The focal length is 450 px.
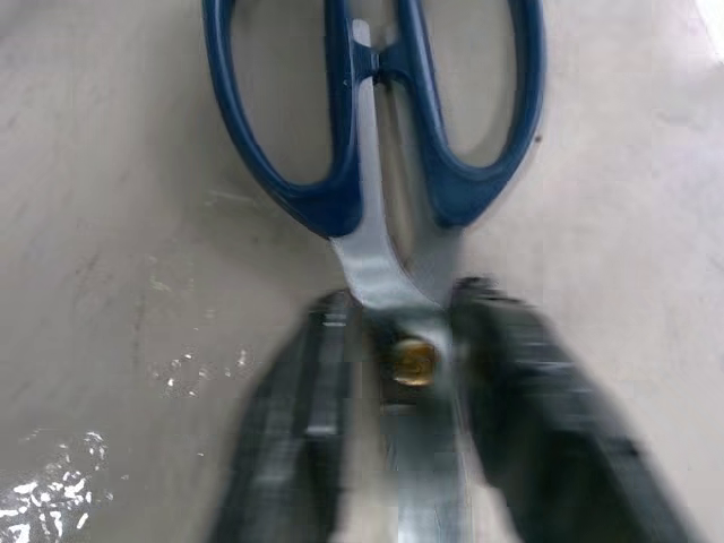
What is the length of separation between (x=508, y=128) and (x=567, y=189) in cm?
2.1

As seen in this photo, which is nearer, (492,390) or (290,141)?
(492,390)

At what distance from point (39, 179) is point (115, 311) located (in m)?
0.036

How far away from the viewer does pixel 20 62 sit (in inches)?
4.13

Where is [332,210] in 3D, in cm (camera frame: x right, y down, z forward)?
(-0.5, -1.2, 8.9)

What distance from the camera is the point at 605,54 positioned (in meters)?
0.115

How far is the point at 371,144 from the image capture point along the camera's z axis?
9.6 centimetres

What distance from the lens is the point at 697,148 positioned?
0.370 ft

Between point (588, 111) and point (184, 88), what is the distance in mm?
100

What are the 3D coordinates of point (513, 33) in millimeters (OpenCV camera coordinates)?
(39, -60, 111)

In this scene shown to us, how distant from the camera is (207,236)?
101 millimetres

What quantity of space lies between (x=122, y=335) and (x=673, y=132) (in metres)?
0.142

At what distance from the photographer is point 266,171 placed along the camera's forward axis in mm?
95

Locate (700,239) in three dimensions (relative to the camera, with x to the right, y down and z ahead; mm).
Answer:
(86, -8, 110)

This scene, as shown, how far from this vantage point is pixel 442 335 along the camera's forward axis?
0.310ft

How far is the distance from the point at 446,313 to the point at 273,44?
0.245 feet

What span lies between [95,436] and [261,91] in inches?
3.32

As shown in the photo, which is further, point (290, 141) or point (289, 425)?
point (290, 141)

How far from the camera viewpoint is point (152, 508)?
9.1 cm

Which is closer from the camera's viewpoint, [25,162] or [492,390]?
[492,390]

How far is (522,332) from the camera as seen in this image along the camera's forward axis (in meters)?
0.073
